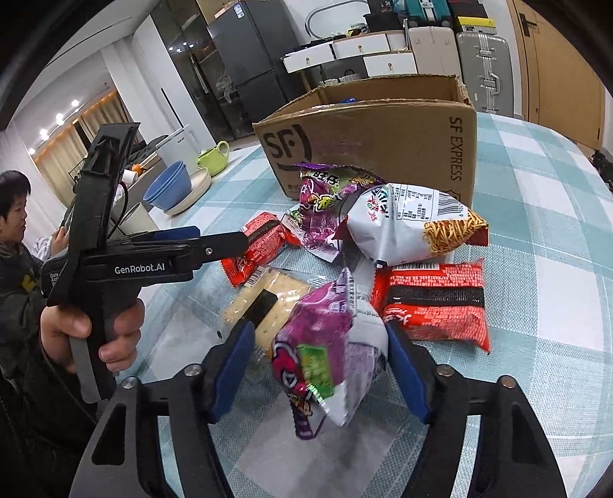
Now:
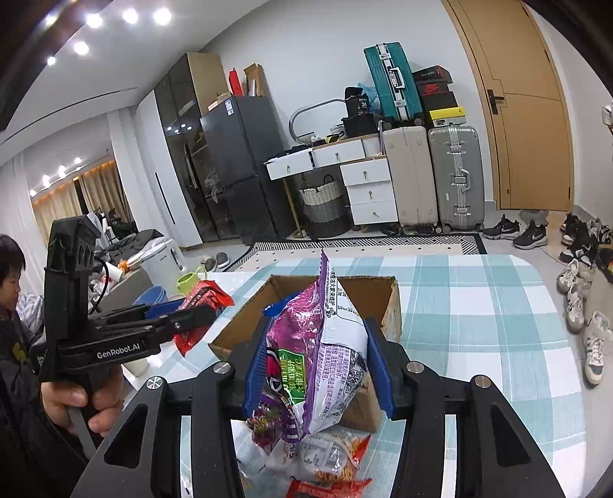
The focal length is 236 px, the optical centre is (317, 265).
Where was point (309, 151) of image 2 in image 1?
[330, 44]
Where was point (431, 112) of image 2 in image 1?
[460, 18]
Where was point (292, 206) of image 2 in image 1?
hidden
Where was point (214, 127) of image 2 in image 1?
[223, 32]
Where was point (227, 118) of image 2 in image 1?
[237, 21]
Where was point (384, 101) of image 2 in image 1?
[409, 2]
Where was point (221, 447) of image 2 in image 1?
on the gripper
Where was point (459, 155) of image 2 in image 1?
[489, 60]
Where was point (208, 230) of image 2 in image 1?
[223, 133]
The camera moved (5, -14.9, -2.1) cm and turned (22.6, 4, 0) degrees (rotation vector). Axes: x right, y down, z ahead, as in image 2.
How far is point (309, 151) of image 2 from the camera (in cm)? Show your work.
In image 1: (330, 44)
Lens distortion: too large to triangulate
Estimated depth ≈ 161.9 cm
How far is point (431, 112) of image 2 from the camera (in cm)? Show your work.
In image 1: (460, 18)
Lens distortion: too large to triangulate
Estimated depth ≈ 120.2 cm
